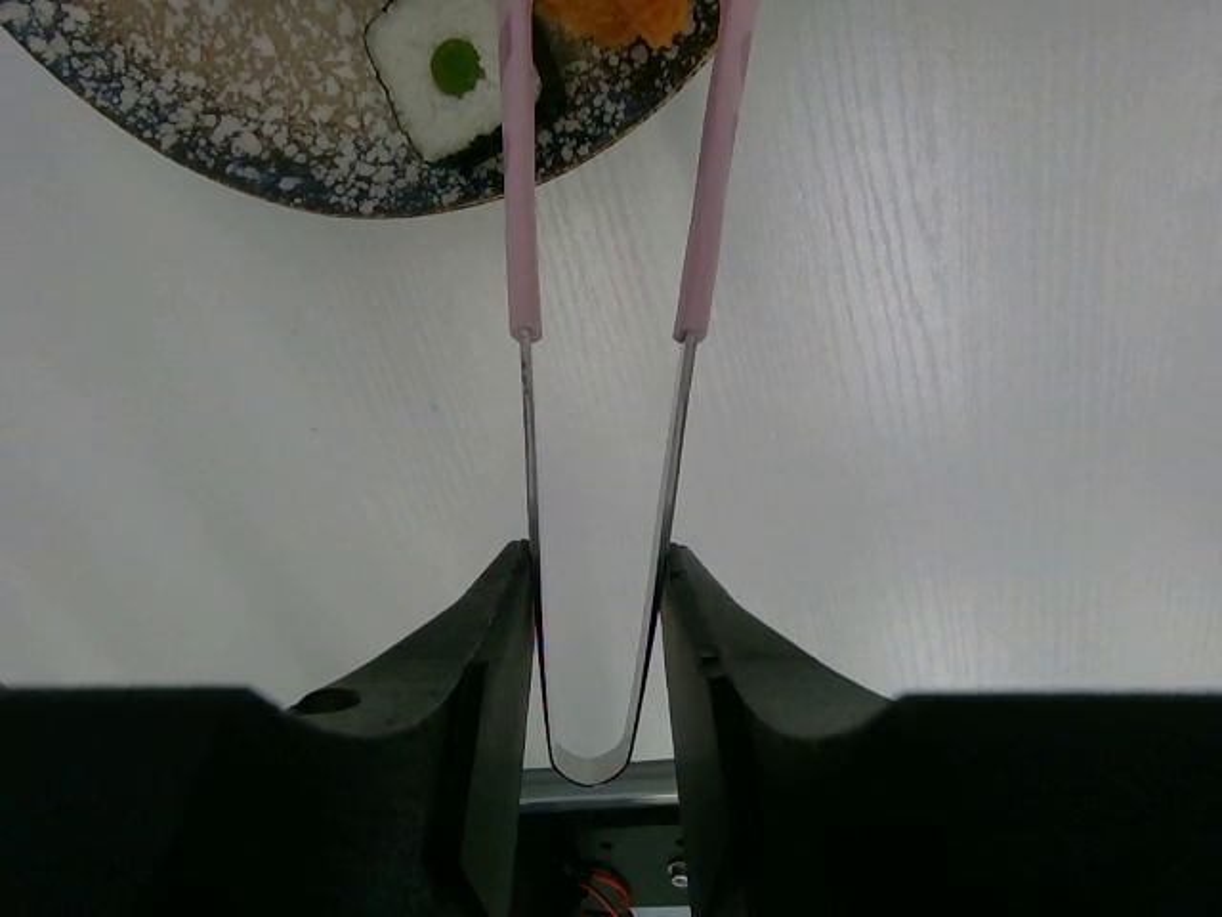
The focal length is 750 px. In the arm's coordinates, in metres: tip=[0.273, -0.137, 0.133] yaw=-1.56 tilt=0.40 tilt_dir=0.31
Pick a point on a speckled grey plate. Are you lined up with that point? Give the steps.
Speckled grey plate: at (249, 115)
Where the gripper would land: (651, 357)
Offset right in the picture: about -0.125 m
Offset up in the picture: about 0.074 m
Picture right, in the arm's axes = (cos(yaw), sin(yaw)) = (cos(-1.56), sin(-1.56)) = (0.011, -1.000)
Picture up, in the arm's axes = (-sin(yaw), cos(yaw)) = (1.000, 0.011)
Move = offset right * picture right + offset up * picture up = -0.125 * (0.011, -1.000) + 0.074 * (1.000, 0.011) = (0.073, 0.126) m
Target = tip + move = (0.273, -0.137) + (0.073, 0.126) = (0.346, -0.011) m
Distance to move = sqrt(0.073^2 + 0.126^2) = 0.146 m
Lined up (within 0.02 m)? 0.146 >= 0.02, so no
